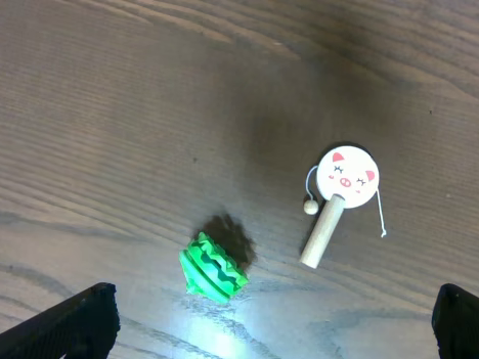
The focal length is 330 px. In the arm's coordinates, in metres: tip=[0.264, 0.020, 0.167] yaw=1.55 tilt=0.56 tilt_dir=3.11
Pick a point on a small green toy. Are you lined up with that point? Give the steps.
Small green toy: at (217, 279)
Spot straight below the gripper: (267, 247)
Error right in the picture ≈ -0.034 m
Error up in the picture ≈ -0.018 m
Picture right, in the arm's axes = (cos(yaw), sin(yaw)) = (cos(1.55), sin(1.55)) = (0.021, 1.000)
Picture up, in the arm's axes = (-sin(yaw), cos(yaw)) = (-1.000, 0.021)
Move = error right × picture right + error up × picture up = -0.034 × (0.021, 1.000) + (-0.018) × (-1.000, 0.021) = (0.017, -0.034) m
Goal = tip + move = (0.264, 0.020) + (0.017, -0.034) = (0.281, -0.014) m
Length of the move = √(0.017² + (-0.034)²) = 0.038 m
Lined up (within 0.02 m)? 0.038 ≥ 0.02, so no
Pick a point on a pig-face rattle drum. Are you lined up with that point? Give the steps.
Pig-face rattle drum: at (348, 173)
Spot straight below the gripper: (267, 247)
Error right in the picture ≈ 0.065 m
Error up in the picture ≈ 0.061 m
Picture right, in the arm's axes = (cos(yaw), sin(yaw)) = (cos(1.55), sin(1.55)) = (0.021, 1.000)
Picture up, in the arm's axes = (-sin(yaw), cos(yaw)) = (-1.000, 0.021)
Move = error right × picture right + error up × picture up = 0.065 × (0.021, 1.000) + 0.061 × (-1.000, 0.021) = (-0.060, 0.066) m
Goal = tip + move = (0.264, 0.020) + (-0.060, 0.066) = (0.204, 0.086) m
Length of the move = √((-0.060)² + 0.066²) = 0.089 m
Lined up (within 0.02 m)? 0.089 ≥ 0.02, so no
